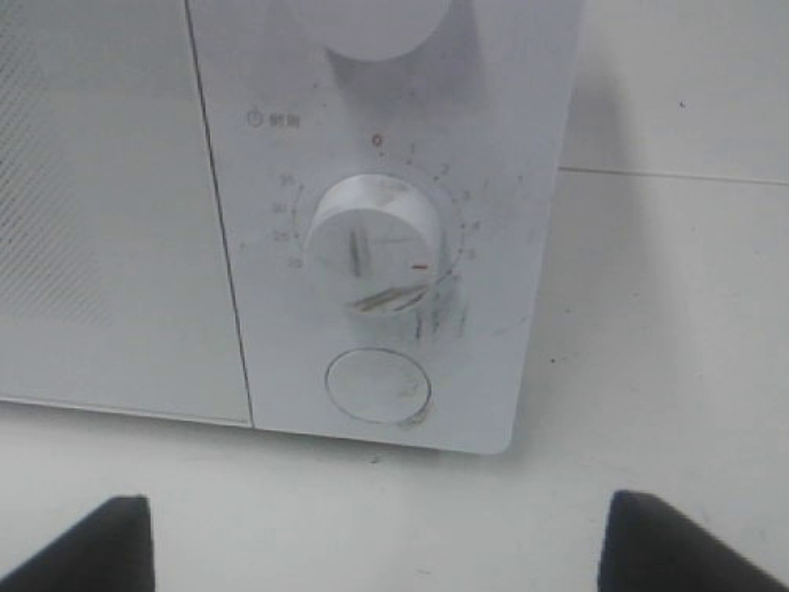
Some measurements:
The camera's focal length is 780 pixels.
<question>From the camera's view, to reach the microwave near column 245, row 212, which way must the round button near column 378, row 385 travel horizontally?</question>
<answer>Left.</answer>
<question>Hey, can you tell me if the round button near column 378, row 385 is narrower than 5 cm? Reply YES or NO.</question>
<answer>YES.</answer>
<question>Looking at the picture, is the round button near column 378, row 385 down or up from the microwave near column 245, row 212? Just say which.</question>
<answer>Down.</answer>
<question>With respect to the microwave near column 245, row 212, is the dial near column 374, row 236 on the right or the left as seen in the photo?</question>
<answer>Right.</answer>
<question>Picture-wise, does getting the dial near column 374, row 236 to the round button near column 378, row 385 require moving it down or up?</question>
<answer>Down.</answer>
